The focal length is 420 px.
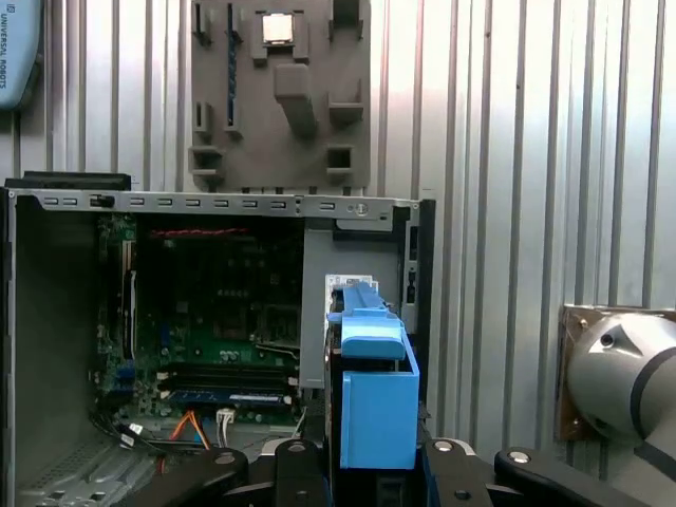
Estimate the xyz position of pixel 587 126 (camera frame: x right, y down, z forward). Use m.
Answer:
(0.298, -0.156, 0.490)

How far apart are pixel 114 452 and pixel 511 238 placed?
0.501 meters

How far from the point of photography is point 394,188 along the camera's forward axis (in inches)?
19.47

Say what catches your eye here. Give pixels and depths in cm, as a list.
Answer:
- disk [372,406]: 11.1 cm

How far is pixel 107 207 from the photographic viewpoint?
1.066ft

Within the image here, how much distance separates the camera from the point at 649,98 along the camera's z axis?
1.598 ft

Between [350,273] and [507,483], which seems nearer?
[507,483]

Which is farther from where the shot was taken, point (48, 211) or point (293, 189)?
point (293, 189)

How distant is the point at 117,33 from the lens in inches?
19.45

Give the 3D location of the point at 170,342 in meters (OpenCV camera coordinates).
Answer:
(-0.192, 0.098, 0.485)

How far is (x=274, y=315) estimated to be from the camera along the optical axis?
1.559ft

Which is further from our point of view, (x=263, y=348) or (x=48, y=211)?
(x=263, y=348)

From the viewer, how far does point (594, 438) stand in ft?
1.620

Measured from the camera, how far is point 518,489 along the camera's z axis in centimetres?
10.3

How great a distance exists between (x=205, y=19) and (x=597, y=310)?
56.0cm

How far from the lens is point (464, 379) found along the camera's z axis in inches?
19.71

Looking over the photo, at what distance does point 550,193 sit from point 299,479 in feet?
1.606

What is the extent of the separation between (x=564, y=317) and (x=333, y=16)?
0.438 metres
